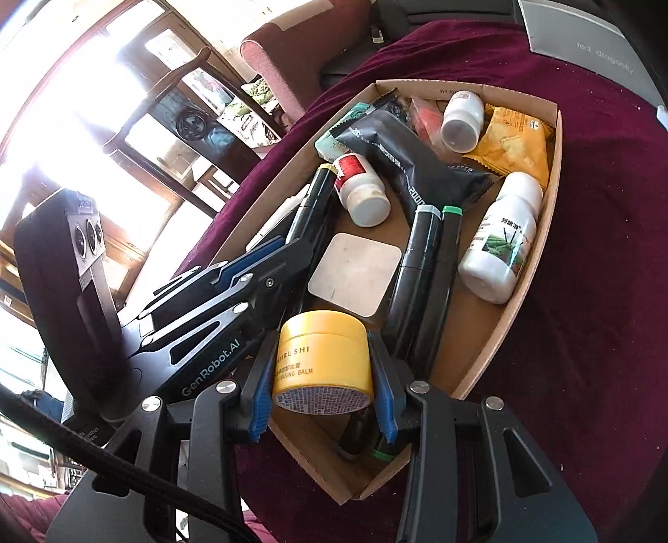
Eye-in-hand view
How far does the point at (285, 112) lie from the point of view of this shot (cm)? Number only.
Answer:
122.0
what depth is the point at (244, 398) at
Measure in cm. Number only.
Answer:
7.4
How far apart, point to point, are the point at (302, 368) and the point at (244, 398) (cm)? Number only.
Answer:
2.4
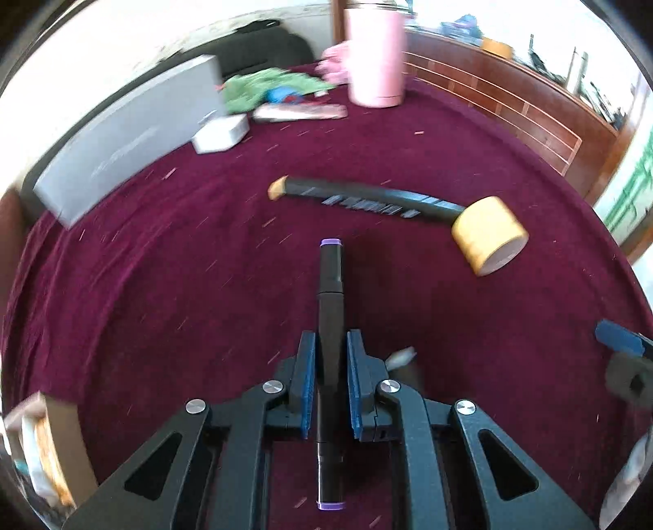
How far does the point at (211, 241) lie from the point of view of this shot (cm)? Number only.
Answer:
17.0
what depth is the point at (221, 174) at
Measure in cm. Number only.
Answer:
21.2
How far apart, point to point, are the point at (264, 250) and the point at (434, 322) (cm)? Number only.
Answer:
11.5
